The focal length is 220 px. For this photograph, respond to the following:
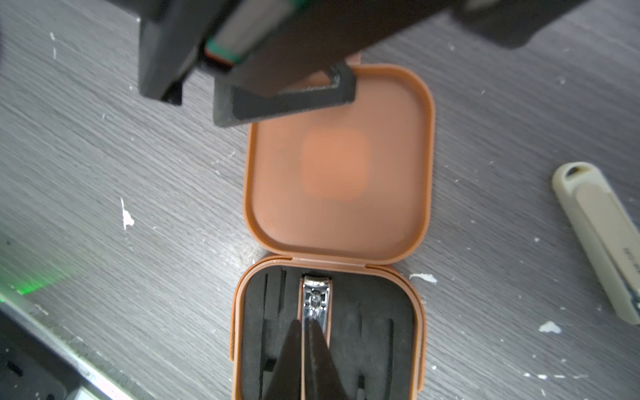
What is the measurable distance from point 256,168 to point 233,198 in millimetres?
28

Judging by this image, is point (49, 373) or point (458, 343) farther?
point (49, 373)

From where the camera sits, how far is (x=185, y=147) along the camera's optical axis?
5.91 inches

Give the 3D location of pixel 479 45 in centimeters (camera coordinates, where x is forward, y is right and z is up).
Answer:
(12.6, 9.4, 8.1)

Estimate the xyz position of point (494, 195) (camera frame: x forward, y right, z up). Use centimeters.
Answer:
(12.9, 10.6, 0.3)

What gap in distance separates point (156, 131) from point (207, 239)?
0.077 metres

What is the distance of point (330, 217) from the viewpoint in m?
0.130

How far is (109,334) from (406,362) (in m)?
0.209

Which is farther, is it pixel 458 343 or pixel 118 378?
pixel 118 378

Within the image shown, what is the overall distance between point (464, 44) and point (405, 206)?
3.62 inches

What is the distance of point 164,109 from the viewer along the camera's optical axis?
150mm

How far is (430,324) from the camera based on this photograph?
0.453 ft

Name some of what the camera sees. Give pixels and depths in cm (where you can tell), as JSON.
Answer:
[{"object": "tan-brown case", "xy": [339, 214], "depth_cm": 13.0}, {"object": "cream-handled clipper", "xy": [602, 242]}, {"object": "metal nail clipper", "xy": [315, 294], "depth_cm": 13.2}]

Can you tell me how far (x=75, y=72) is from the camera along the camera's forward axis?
157 millimetres

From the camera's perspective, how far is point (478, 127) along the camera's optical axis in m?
0.128

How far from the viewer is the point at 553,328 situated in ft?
0.425

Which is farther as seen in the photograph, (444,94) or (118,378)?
(118,378)

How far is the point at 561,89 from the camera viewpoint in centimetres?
12.2
